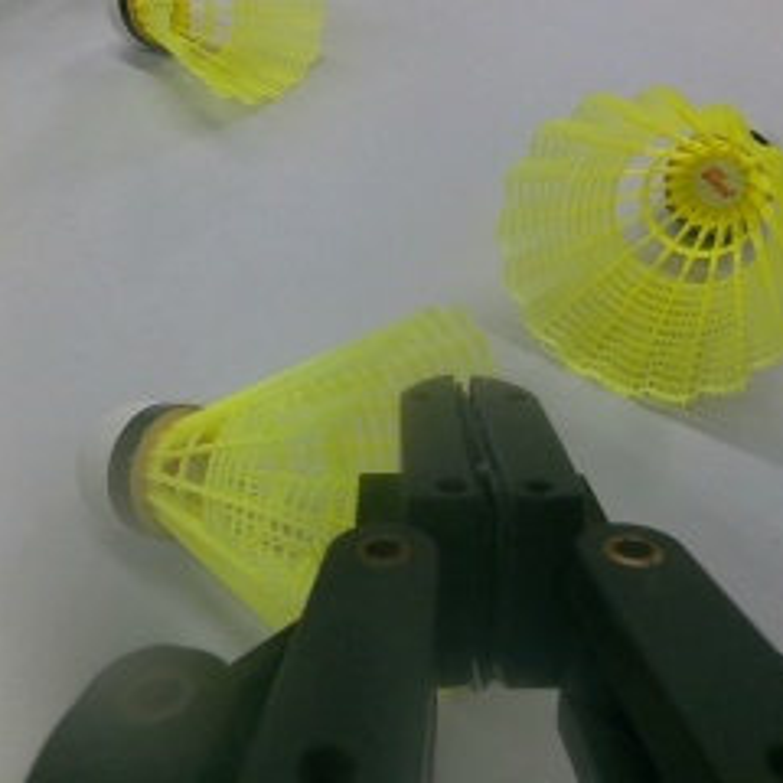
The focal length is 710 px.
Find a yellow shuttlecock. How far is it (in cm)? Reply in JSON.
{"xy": [657, 233], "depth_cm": 18.1}
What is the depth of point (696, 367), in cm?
15.8
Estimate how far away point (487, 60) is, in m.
0.25
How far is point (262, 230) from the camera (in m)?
0.21
